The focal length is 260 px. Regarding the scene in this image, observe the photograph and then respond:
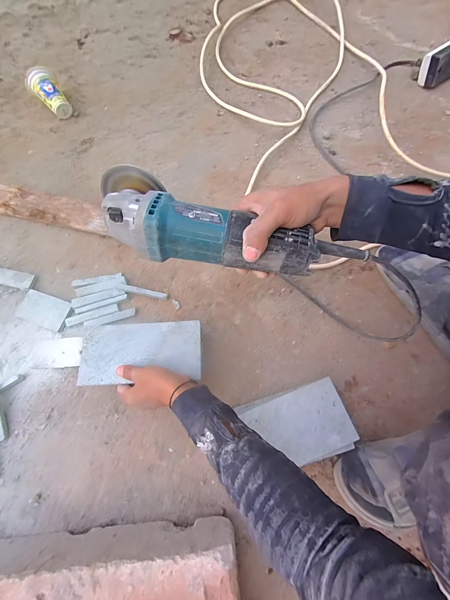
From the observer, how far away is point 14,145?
2.086ft

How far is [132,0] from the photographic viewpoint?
2.467ft

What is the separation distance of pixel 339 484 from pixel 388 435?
122 millimetres

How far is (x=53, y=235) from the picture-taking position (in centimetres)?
56.7

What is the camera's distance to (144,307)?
0.521 metres

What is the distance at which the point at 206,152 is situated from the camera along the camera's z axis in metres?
0.615

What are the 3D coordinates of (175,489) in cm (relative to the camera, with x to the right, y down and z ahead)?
(-8.1, 31.5, 43.9)

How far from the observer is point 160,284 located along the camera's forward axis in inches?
20.84

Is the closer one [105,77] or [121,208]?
[121,208]

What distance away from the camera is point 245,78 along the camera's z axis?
66.4 cm

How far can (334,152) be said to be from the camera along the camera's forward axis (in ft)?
1.960

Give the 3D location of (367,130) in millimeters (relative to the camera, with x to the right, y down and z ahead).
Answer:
(332, -394, 615)

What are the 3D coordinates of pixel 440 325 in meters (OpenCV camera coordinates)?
(0.377, 0.046, 0.464)

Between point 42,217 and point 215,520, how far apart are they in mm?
648

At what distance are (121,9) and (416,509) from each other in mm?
1181

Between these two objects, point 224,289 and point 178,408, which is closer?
point 178,408

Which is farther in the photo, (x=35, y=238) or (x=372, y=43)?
(x=372, y=43)

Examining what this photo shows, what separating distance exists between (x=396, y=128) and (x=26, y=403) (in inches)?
38.16

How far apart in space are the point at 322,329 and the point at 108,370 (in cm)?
38.6

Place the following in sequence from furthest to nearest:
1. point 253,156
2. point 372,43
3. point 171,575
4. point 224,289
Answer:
point 372,43
point 253,156
point 224,289
point 171,575

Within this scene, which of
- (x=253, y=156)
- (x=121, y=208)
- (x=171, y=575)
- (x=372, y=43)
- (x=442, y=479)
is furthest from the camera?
(x=372, y=43)

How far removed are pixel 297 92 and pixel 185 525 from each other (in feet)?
3.062

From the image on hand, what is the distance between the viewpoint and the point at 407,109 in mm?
628
